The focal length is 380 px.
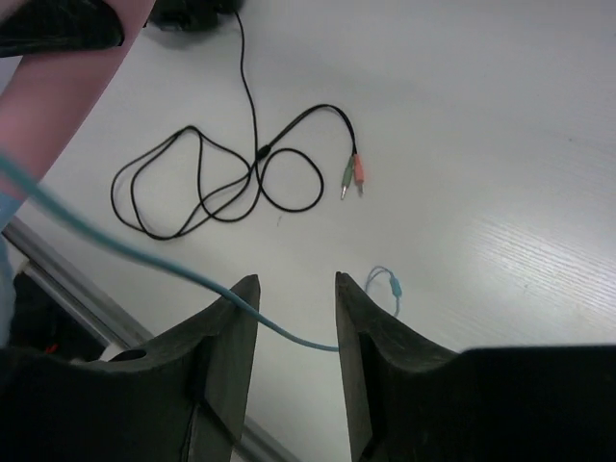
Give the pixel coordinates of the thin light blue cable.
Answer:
(143, 256)

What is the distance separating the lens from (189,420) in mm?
65

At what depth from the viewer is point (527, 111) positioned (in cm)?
36.6

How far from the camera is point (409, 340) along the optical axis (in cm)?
8.3

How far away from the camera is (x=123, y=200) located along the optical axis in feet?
1.661

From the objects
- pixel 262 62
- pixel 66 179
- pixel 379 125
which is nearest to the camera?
pixel 379 125

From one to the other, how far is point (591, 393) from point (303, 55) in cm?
50.2

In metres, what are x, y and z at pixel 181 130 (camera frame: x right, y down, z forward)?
(-0.169, -0.136, 0.498)

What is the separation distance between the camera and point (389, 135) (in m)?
0.406

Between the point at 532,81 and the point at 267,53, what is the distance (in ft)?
1.027

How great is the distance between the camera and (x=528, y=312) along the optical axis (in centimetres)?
32.0

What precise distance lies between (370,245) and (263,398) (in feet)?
0.607

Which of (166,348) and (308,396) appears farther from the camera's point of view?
(308,396)

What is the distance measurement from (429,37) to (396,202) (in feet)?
0.650

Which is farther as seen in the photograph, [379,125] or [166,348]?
[379,125]

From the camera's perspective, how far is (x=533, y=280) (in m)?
0.326

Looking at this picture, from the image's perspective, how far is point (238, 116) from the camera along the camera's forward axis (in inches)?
18.91

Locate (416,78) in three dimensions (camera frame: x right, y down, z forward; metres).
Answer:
(0.116, -0.170, 0.414)
